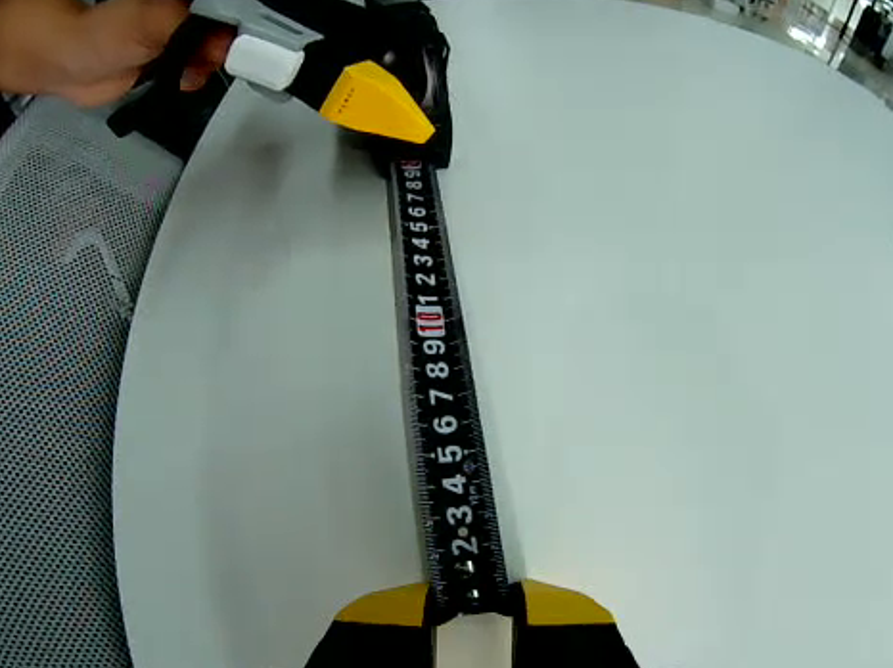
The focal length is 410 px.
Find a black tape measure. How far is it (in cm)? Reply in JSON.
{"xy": [453, 479], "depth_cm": 11.9}
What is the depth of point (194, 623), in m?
0.121
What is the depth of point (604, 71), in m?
0.215
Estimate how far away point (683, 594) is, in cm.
11.9
